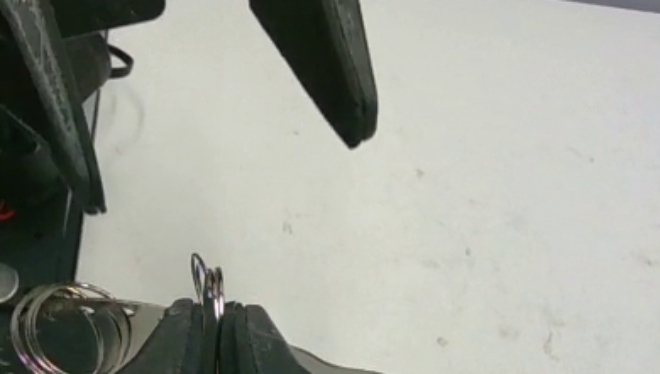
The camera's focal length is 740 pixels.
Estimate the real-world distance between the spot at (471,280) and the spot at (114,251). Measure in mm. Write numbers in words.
two hundred forty-six millimetres
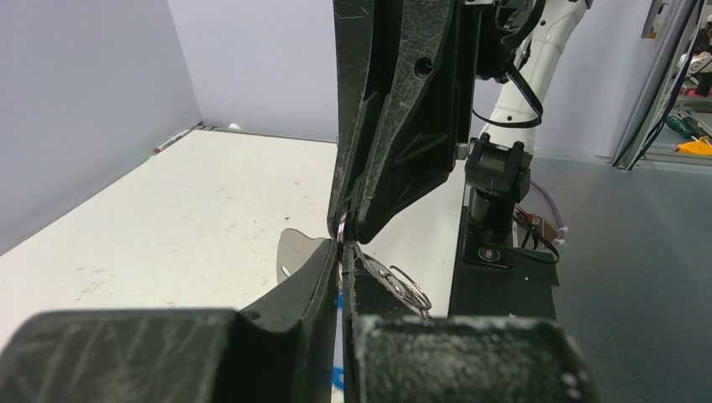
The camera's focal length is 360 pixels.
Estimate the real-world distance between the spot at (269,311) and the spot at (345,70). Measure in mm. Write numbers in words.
one hundred twenty-six millimetres
